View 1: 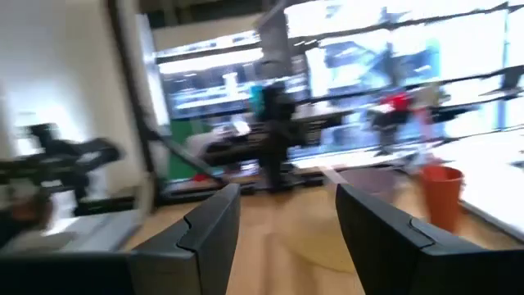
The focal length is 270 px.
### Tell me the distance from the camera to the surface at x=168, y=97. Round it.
Measured from the camera, the surface at x=168, y=97 is 3.6 m away.

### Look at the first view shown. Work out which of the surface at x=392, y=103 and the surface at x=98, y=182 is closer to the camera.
The nearer to the camera, of the surface at x=392, y=103 and the surface at x=98, y=182, is the surface at x=98, y=182.

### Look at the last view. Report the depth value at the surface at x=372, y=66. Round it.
Seen from the camera, the surface at x=372, y=66 lies at a depth of 3.3 m.

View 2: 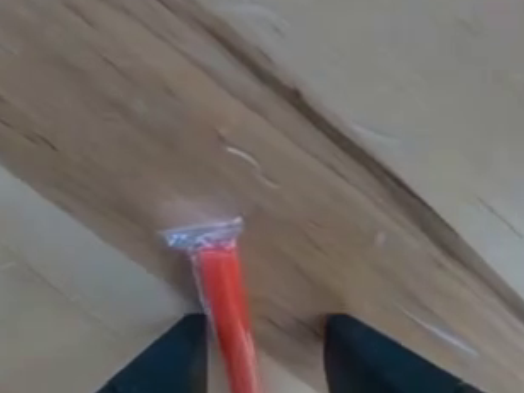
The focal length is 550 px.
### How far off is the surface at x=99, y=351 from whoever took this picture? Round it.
From the viewpoint of this photo, the surface at x=99, y=351 is 0.1 m away.

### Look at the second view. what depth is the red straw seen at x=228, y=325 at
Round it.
The red straw seen at x=228, y=325 lies at roughly 0.1 m from the camera.

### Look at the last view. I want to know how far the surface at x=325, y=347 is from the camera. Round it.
The distance between the lens and the surface at x=325, y=347 is 0.1 m.

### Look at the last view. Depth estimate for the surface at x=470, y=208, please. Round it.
Judging by eye, the surface at x=470, y=208 is 0.1 m from the camera.

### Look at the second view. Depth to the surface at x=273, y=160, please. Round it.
The surface at x=273, y=160 is at a depth of 0.1 m.

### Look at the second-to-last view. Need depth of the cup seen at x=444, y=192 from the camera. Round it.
The depth at the cup seen at x=444, y=192 is 0.4 m.

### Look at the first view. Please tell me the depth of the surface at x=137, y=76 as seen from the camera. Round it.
The depth of the surface at x=137, y=76 is 0.7 m.

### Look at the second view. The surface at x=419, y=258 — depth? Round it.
The distance between the lens and the surface at x=419, y=258 is 0.1 m.

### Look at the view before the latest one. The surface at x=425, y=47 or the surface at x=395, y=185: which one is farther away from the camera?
Of the surface at x=425, y=47 and the surface at x=395, y=185, the one sitting further away is the surface at x=425, y=47.

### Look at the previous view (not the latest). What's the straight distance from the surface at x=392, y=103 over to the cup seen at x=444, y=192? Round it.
Measured in 3D, the distance from the surface at x=392, y=103 to the cup seen at x=444, y=192 is 2.0 m.

